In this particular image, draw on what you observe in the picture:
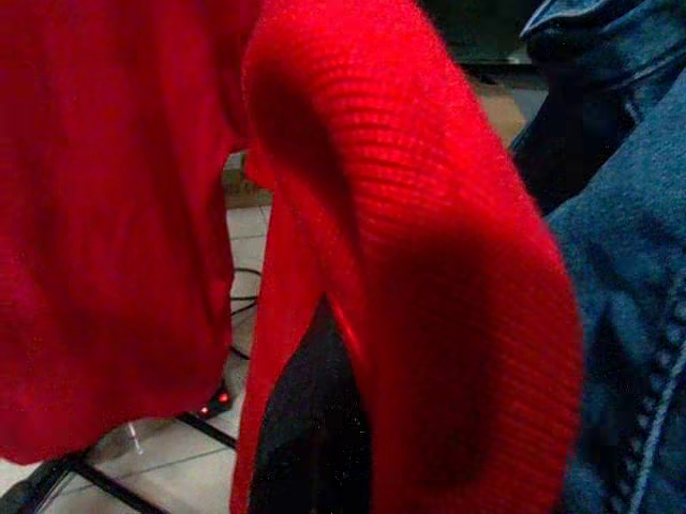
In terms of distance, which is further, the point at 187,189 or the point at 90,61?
the point at 187,189

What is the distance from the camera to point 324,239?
0.227ft

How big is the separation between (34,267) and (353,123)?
43.8 cm

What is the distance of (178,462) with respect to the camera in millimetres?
755

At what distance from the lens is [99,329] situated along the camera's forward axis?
472mm

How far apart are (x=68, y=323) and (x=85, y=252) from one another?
94mm

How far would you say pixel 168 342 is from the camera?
0.525 metres

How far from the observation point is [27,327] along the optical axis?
0.422m

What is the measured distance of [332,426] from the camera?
58 mm

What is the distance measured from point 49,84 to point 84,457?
659 millimetres

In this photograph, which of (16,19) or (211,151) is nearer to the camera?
(16,19)

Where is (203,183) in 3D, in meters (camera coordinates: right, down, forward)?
(-0.133, -0.065, 0.414)

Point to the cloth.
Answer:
(428,268)

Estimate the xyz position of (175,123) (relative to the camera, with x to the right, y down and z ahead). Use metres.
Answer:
(-0.145, -0.111, 0.374)

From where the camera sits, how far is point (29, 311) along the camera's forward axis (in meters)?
0.413

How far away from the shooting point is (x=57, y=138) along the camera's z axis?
339 millimetres

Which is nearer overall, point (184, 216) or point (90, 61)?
point (90, 61)

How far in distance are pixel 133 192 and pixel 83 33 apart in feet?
0.431
